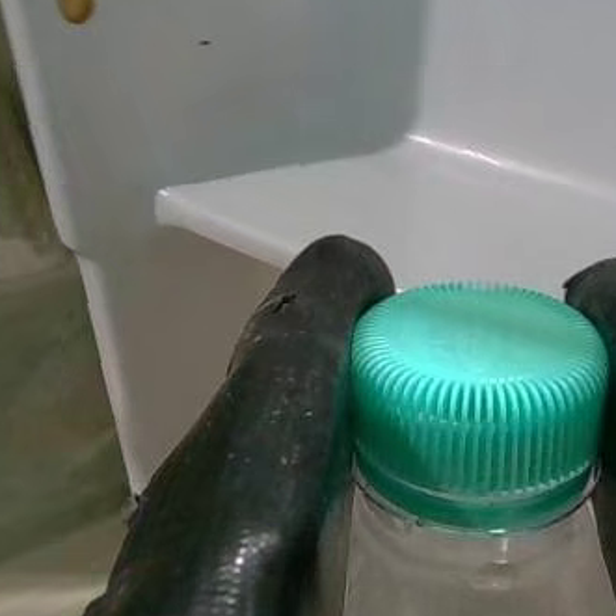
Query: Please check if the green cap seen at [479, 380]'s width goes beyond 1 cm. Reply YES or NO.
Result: YES.
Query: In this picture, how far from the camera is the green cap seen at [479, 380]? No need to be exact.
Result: Estimated at 3 in.
